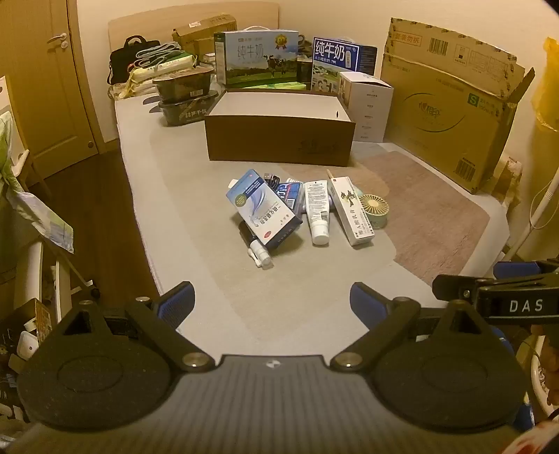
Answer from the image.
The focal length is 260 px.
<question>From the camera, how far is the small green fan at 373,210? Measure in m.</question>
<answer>~0.449 metres</answer>
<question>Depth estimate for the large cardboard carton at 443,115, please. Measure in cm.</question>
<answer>~54.1 centimetres</answer>
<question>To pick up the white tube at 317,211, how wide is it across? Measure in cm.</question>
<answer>~3.9 centimetres</answer>
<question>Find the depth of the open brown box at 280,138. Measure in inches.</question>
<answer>~22.3 inches</answer>
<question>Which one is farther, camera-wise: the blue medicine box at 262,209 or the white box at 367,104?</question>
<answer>the white box</answer>
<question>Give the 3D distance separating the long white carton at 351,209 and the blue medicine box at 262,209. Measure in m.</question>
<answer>~0.154 metres</answer>
